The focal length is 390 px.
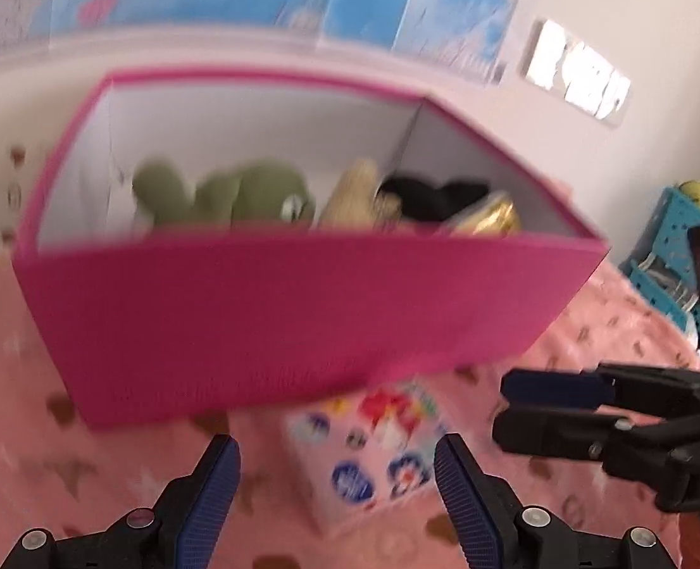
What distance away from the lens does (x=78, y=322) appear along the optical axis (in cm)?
10.3

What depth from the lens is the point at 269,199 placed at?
0.757 feet

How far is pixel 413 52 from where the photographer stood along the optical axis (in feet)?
1.14

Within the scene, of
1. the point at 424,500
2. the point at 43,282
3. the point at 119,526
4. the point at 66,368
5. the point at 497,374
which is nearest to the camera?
the point at 119,526

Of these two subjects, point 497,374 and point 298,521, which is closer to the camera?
point 298,521

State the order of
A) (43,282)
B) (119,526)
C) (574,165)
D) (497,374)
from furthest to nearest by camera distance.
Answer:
(574,165) → (497,374) → (43,282) → (119,526)

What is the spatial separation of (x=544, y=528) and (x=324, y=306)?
10.4cm

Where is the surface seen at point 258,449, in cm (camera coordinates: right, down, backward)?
(-4.2, 7.5, -16.4)

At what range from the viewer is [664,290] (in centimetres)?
69.2

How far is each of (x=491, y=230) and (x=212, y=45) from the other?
0.27 metres

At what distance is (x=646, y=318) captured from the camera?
1.200 ft

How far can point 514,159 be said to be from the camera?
0.27m

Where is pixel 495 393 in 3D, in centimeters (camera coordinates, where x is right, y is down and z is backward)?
(9.4, 6.7, -23.0)

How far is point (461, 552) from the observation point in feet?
0.47

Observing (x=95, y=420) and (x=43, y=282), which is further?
(x=95, y=420)

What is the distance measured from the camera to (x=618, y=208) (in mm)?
636

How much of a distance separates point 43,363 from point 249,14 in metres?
0.31

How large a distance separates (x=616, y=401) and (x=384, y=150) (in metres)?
0.31

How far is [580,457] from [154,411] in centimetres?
17.5

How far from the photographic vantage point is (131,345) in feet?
0.39

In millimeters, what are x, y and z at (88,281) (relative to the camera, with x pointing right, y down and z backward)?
(-76, -3, -95)

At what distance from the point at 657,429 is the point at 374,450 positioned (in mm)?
114

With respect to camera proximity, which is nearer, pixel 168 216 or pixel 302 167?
pixel 168 216
